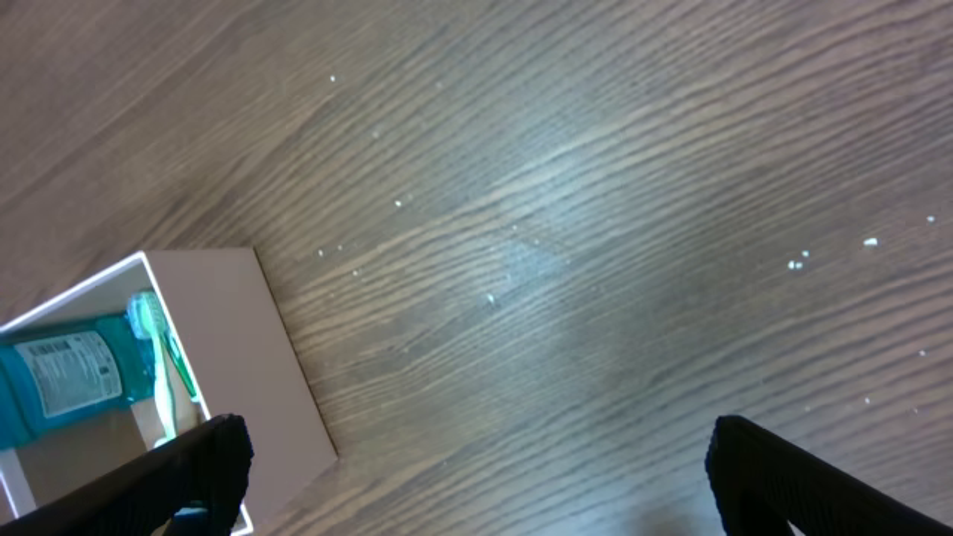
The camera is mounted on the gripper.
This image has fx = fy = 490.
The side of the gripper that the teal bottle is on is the left.
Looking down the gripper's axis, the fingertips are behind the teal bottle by 8.6 inches.
